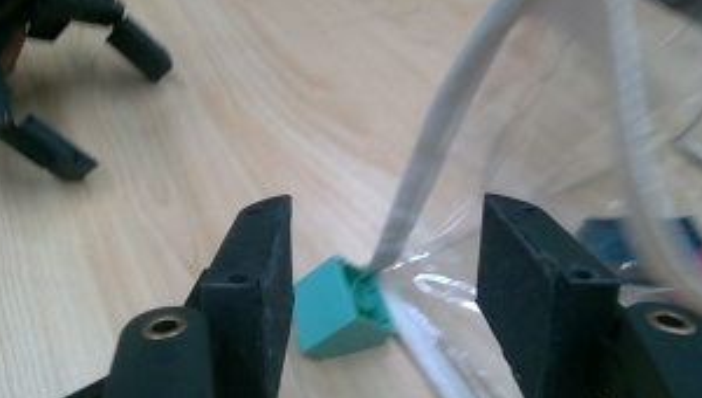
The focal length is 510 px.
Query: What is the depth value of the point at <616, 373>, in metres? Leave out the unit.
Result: 0.069
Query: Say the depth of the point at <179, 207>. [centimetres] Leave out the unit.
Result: 26.9
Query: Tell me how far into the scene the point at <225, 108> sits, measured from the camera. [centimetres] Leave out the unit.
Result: 32.4
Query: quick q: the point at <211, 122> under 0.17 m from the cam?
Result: no
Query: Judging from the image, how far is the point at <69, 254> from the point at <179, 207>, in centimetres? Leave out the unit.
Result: 5.6
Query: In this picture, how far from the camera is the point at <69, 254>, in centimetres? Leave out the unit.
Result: 24.4
